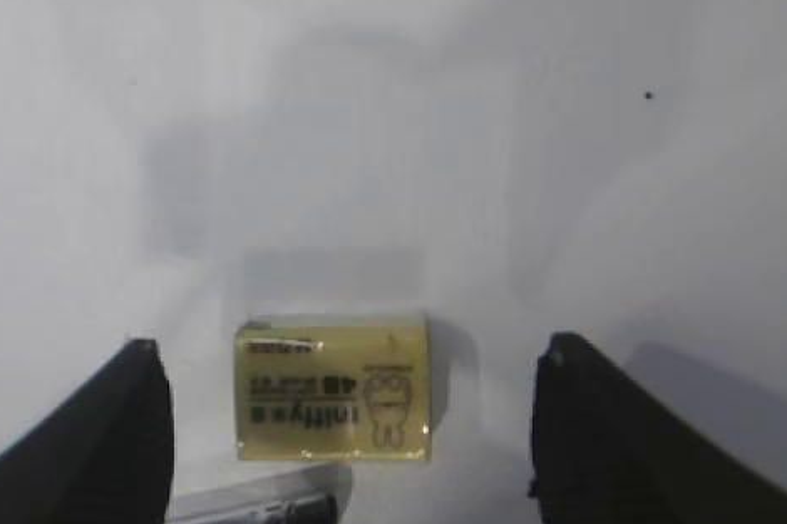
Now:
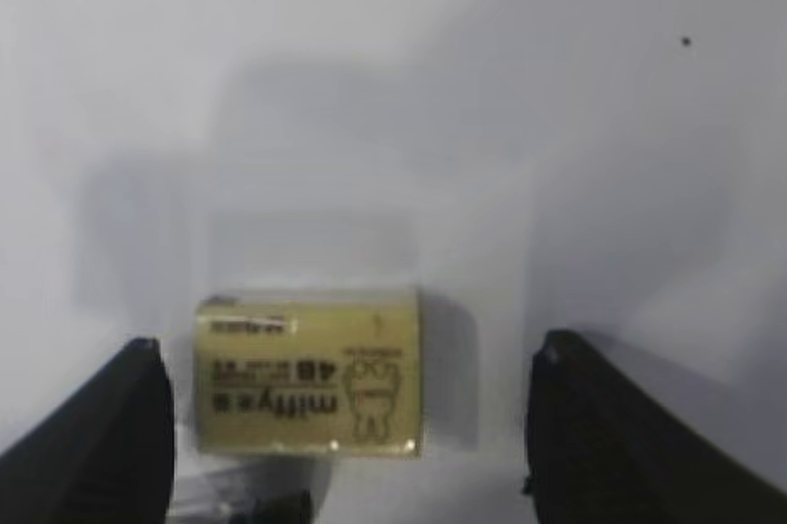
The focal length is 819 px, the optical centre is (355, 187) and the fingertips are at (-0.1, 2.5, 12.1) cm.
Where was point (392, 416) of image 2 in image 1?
[405, 424]
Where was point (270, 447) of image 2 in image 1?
[300, 455]
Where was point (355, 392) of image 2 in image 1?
[373, 404]
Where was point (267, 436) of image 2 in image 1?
[297, 444]
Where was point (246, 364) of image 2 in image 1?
[279, 380]
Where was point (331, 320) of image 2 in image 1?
[352, 340]
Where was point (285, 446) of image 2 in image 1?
[313, 453]
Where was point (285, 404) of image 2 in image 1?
[313, 415]
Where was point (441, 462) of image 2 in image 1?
[449, 469]
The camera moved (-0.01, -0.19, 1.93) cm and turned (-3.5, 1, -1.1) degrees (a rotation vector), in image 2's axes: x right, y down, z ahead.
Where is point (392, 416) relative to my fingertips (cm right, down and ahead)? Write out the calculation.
In image 1: (405, 424)
Lens distortion: small
Without the rotation = (405, 424) rotated by (3.5, -1, 1.1) degrees = (386, 371)
Shift in y = 371 - 416 = -45 px
Pixels from centre = 371 - 187 = 184 px
Depth = (focal length * move down - pixels from centre * move ahead) / shift = (819 * (-0.19) - 184 * 1.93) / (-45) = (-155.61 - 355.12) / (-45) = -510.73 / (-45) = 11.3 cm
Right of the camera = (x - centre x) * depth / focal length = (392 - 355) * 11.3 / 819 = 0.5 cm
Down from the camera = (y - centre y) * depth / focal length = (416 - 187) * 11.3 / 819 = 3.2 cm
Offset = (right, down, depth) - fingertips = (0.5, 3.2, 11.3) - (-0.1, 2.5, 12.1) = (0.6, 0.7, -0.8) cm
Between the fingers? yes
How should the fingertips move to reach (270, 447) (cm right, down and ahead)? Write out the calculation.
In image 1: (300, 455)
Lens distortion: small
Without the rotation = (300, 455) rotated by (3.5, -1, 1.1) degrees = (282, 400)
Shift in y = 400 - 447 = -47 px
Pixels from centre = 400 - 187 = 213 px
Depth = (focal length * move down - pixels from centre * move ahead) / shift = (819 * (-0.19) - 213 * 1.93) / (-47) = (-155.61 - 411.09) / (-47) = -566.7 / (-47) = 12.1 cm
Right of the camera = (x - centre x) * depth / focal length = (270 - 355) * 12.1 / 819 = -1.3 cm
Down from the camera = (y - centre y) * depth / focal length = (447 - 187) * 12.1 / 819 = 3.8 cm
Offset = (right, down, depth) - fingertips = (-1.3, 3.8, 12.1) - (-0.1, 2.5, 12.1) = (-1.2, 1.3, 0.0) cm
Between the fingers? maybe
